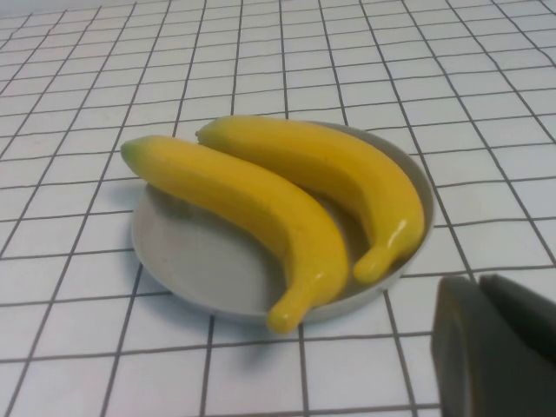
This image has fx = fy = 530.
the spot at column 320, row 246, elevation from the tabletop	4 cm
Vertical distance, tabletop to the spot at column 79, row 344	0 cm
